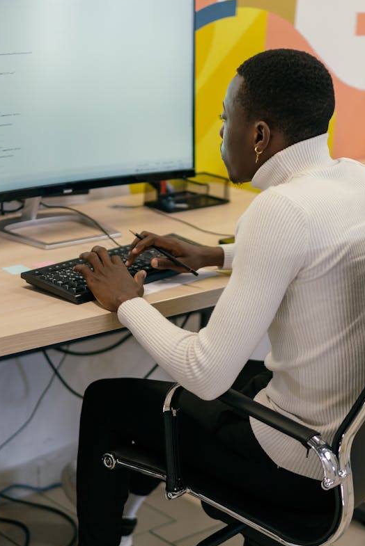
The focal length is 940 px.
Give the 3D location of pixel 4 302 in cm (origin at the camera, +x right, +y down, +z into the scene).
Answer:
(-33, 5, 173)

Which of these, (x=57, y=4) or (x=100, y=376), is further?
(x=100, y=376)

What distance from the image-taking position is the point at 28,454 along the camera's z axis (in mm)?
2616

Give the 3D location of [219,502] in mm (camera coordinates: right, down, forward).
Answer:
(64, 400, 1631)

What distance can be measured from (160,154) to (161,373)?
81 cm

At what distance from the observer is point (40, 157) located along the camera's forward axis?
214cm

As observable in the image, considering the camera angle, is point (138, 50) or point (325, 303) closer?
point (325, 303)

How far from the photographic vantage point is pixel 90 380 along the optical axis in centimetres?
273

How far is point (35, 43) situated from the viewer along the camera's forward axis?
81.3 inches

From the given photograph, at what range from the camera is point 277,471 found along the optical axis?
1.63 meters

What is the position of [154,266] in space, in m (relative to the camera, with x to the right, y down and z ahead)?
(-0.06, -0.01, 1.87)

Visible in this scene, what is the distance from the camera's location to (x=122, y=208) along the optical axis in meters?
2.43

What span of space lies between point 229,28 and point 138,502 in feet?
4.40

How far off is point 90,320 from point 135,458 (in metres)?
0.28

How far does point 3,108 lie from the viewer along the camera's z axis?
6.69 ft

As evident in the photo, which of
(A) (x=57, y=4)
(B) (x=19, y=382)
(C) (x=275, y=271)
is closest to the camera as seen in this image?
(C) (x=275, y=271)

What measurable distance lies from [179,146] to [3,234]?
52cm

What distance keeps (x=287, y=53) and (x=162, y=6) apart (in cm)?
74

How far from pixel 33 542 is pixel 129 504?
0.94ft

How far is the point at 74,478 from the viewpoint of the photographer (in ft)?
8.36

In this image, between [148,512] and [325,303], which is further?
[148,512]

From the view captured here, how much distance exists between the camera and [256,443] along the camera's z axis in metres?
1.65

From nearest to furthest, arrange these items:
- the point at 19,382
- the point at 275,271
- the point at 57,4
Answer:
the point at 275,271, the point at 57,4, the point at 19,382
